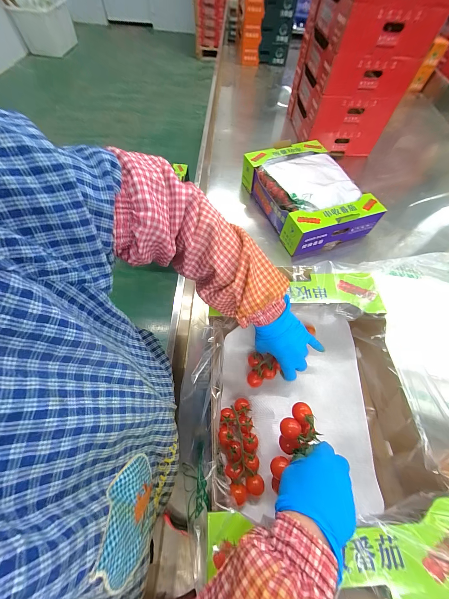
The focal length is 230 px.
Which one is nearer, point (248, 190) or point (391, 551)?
point (391, 551)

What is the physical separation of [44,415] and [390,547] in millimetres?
357

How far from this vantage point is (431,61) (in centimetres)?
127.7

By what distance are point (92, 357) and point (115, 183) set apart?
0.15 m

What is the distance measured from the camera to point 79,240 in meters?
0.17

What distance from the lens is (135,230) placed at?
0.22 m

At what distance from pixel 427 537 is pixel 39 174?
47.7 cm

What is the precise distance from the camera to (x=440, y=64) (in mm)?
1291

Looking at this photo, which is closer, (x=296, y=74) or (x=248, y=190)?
(x=248, y=190)

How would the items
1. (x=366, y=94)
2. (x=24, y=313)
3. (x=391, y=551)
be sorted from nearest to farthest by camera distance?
(x=24, y=313), (x=391, y=551), (x=366, y=94)

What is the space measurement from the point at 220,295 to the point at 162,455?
19.7 centimetres

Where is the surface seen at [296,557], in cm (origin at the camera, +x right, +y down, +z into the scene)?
(5.5, 19.8, 17.4)

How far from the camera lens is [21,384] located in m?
0.13

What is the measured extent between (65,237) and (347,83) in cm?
109.3

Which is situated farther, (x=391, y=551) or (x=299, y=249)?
(x=299, y=249)

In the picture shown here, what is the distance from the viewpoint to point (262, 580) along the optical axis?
0.16 metres

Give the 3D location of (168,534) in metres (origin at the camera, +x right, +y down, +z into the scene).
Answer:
(-0.097, 0.406, 0.394)

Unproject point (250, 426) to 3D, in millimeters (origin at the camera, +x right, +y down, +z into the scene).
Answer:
(39, 195, 350)

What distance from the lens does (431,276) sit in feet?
2.05

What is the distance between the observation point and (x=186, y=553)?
38.2cm

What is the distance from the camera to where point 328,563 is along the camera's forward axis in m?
0.18

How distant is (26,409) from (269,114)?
2.06m

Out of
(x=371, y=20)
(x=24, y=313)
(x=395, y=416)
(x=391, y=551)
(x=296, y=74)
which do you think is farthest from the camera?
(x=296, y=74)
